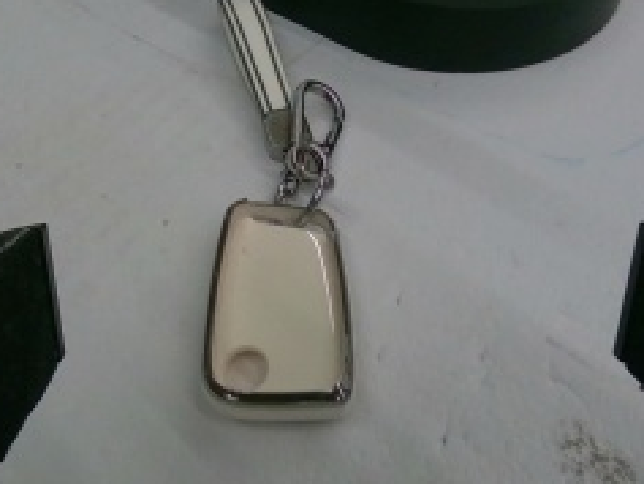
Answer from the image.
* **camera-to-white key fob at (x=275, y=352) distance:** 16.1 centimetres.
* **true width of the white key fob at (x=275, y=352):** 3.8 centimetres.
